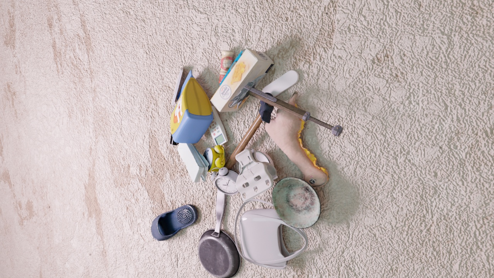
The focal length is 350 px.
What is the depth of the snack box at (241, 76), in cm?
110.5
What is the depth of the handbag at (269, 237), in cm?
110.2
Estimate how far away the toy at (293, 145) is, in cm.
103.8
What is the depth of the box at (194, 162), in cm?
122.9
